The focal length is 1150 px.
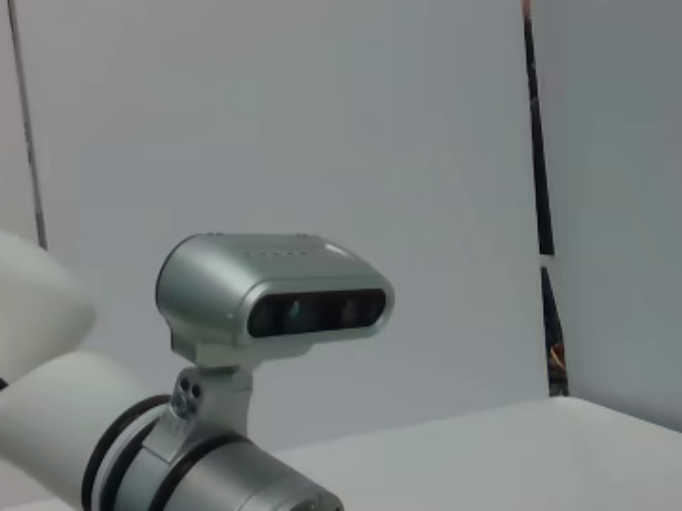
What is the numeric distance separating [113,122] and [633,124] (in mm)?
384

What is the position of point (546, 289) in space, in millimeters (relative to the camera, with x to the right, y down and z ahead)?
(181, 30, 1004)

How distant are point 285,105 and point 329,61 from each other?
0.162 ft

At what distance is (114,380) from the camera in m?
0.477

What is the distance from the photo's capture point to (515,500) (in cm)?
73.4

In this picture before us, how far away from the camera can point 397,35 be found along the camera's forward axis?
2.970ft

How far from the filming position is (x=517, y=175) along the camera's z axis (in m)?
0.956

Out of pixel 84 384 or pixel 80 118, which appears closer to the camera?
pixel 84 384

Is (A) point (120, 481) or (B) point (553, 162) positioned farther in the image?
(B) point (553, 162)

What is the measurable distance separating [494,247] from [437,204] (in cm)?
6.5

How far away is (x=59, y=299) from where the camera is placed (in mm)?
507

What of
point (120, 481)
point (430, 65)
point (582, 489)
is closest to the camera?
point (120, 481)

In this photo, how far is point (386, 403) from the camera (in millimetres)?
930

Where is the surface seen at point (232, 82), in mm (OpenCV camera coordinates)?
(-81, -129, 862)

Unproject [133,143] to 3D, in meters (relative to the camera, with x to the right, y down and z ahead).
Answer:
(-0.150, -0.081, 0.841)

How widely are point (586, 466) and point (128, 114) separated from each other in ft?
1.341

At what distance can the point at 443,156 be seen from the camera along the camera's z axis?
0.929 metres

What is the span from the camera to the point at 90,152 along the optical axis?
831 mm

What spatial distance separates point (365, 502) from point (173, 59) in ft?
1.134

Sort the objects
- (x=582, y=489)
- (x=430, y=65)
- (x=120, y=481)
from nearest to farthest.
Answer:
1. (x=120, y=481)
2. (x=582, y=489)
3. (x=430, y=65)

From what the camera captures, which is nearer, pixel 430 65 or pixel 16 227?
pixel 16 227

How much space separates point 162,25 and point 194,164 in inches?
4.04

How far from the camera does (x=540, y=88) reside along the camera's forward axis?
0.969 m
